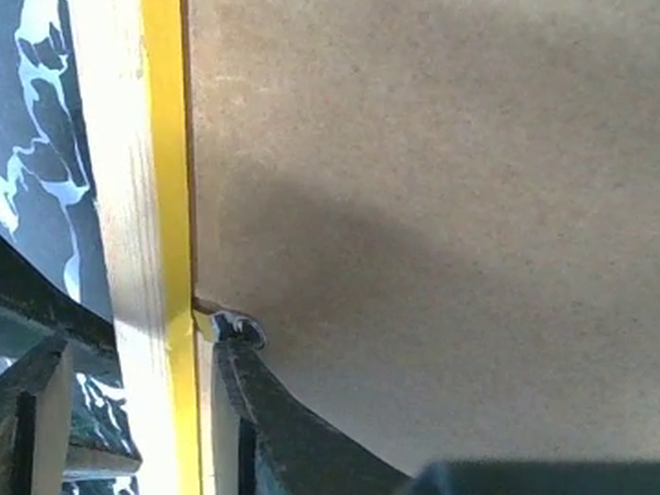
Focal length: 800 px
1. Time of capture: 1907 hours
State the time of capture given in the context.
1907 hours
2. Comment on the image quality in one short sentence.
The image is slightly soft and grainy, with bright light on the wood and a shadow across the brown surface.
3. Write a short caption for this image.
Gripper at a yellow-striped wooden edge
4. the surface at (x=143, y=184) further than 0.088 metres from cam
yes
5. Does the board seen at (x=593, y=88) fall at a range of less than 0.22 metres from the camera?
yes
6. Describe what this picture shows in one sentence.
Dark gripper fingers reach toward a small shiny object in the corner of a flat brown surface, beside a pale wooden edge with a yellow strip and glossy black material on the far left.
